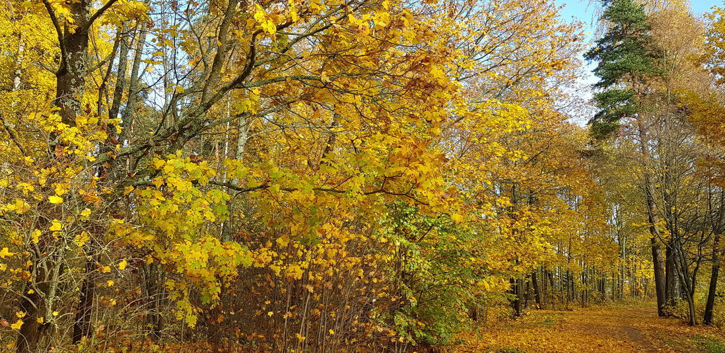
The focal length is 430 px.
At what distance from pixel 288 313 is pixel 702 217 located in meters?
14.6

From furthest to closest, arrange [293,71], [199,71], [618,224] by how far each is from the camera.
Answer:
[618,224], [199,71], [293,71]

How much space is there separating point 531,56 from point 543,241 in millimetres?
7148

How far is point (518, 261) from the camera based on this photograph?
1385cm

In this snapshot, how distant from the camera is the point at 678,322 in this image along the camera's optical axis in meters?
14.5

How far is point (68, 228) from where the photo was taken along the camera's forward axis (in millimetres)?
3230

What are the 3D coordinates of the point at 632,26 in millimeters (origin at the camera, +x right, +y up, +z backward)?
(11592, 6409, -18285)

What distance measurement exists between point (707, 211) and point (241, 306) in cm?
1543

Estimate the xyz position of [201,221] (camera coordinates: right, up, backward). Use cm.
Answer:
(-133, -38, -357)

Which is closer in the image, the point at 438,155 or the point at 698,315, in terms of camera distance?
the point at 438,155

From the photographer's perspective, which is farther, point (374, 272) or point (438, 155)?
point (374, 272)

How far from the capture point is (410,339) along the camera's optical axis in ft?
27.2

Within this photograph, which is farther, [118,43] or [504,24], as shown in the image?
[504,24]

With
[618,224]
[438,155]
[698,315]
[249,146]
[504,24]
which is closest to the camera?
[438,155]

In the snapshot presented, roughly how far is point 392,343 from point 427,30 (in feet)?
23.3

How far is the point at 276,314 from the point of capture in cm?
682

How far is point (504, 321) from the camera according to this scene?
1644cm

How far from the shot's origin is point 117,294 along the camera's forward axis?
18.3ft

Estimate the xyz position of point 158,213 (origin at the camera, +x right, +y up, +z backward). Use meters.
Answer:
(-1.67, -0.31, -3.53)

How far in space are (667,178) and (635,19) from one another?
7545 mm

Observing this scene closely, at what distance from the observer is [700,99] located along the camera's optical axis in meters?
10.0

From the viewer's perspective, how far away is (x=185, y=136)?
4.05m

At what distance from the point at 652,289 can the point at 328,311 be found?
3742 centimetres
